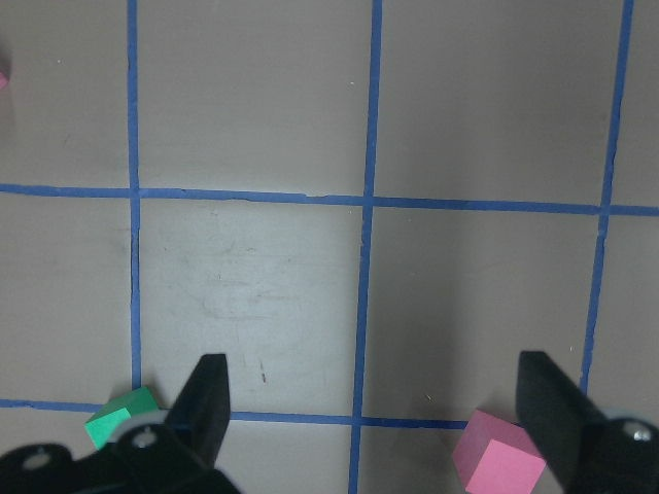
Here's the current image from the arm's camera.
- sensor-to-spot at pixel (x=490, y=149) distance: 47.9 cm
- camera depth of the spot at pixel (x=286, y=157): 48.4 cm
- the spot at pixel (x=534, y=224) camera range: 48.9 cm
